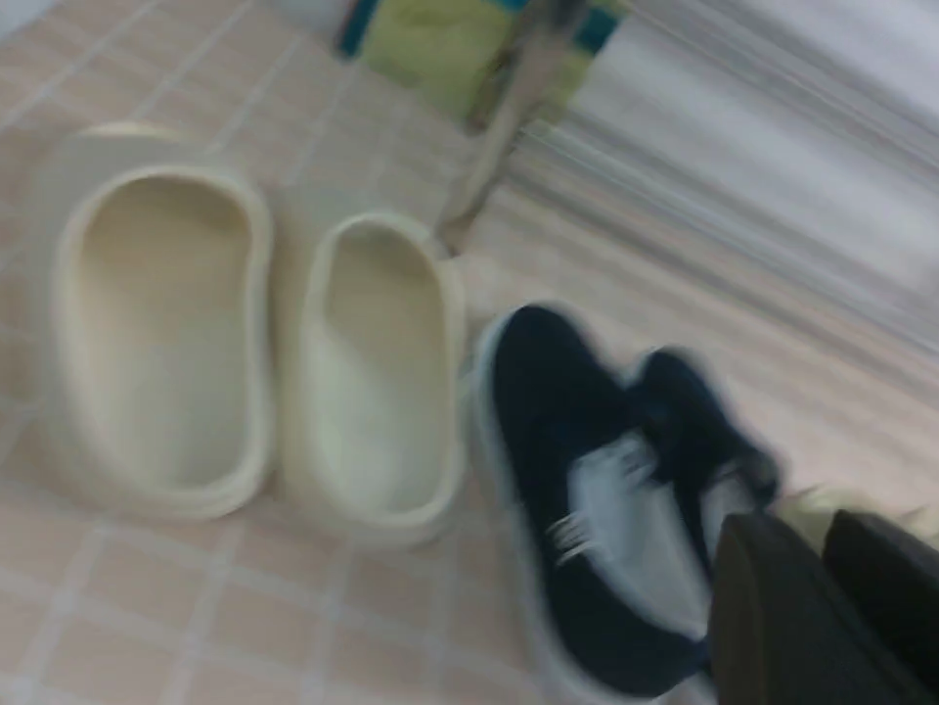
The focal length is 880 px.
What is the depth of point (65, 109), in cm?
53.0
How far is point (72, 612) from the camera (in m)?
0.333
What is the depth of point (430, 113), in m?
0.752
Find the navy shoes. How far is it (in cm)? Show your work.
Pixel: (558, 392)
Endpoints: (507, 527), (766, 452)
Size in the image = √((766 - 507)² + (527 - 452)²) = 270 px
Real size ≈ 14.6 cm
Depth = focal length × real size / size in the image = 880 × 14.6 / 270 = 47.6 cm
